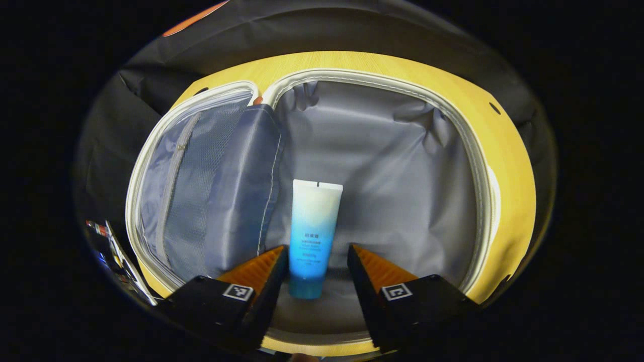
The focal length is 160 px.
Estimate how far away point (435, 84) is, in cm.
20.4
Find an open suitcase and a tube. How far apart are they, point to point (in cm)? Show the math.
Open suitcase: pixel (382, 88), depth ≈ 12.7 cm
Tube: pixel (312, 236), depth ≈ 10.8 cm
Offset in the image plane ≈ 16.8 cm
Depth offset = 12.7 − 10.8 = 1.9 cm
Straight-line distance = √(offset in the image plane² + depth offset²) = √(16.8² + 1.9²) = 16.9 cm
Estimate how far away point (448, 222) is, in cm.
11.4
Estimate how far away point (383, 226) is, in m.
0.134
